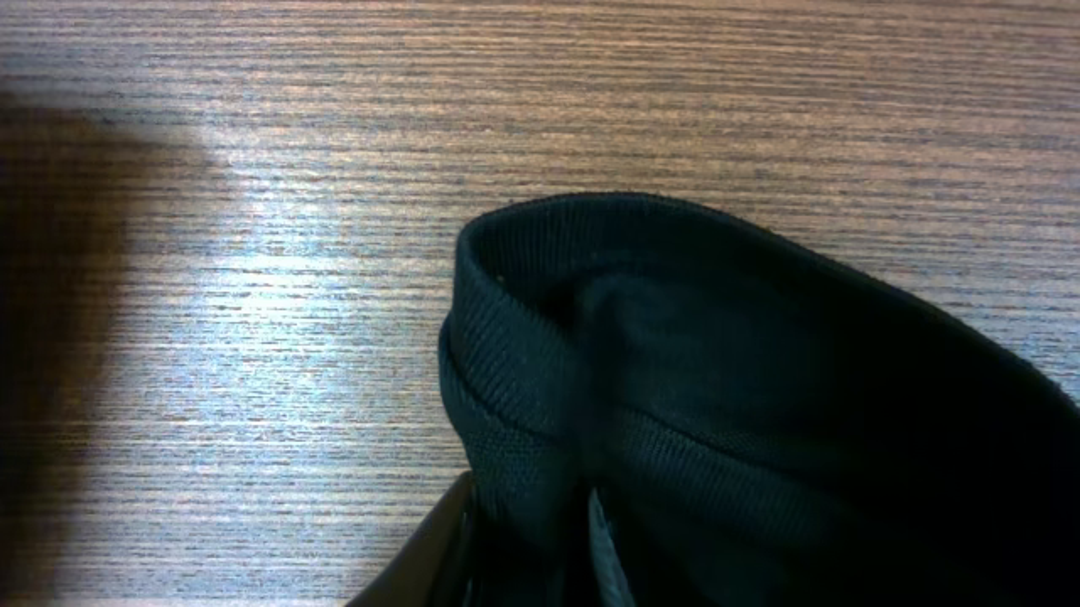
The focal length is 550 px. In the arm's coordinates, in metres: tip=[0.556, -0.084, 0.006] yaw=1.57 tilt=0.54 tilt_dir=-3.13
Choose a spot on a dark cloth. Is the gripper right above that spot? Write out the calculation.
Dark cloth: pixel (822, 452)
Spot straight below the gripper: (536, 498)
Gap right in the picture ≈ 0.055 m
Gap up in the picture ≈ 0.006 m
Picture right, in the arm's axes = (cos(yaw), sin(yaw)) = (cos(1.57), sin(1.57)) = (0.001, 1.000)
Picture up, in the arm's axes = (-sin(yaw), cos(yaw)) = (-1.000, 0.001)
Move = gap right × picture right + gap up × picture up = 0.055 × (0.001, 1.000) + 0.006 × (-1.000, 0.001) = (-0.006, 0.055) m
Target = tip + move = (0.556, -0.084) + (-0.006, 0.055) = (0.550, -0.029) m
Length of the move = √((-0.006)² + 0.055²) = 0.055 m
Lined up (within 0.02 m)? 0.055 ≥ 0.02, so no
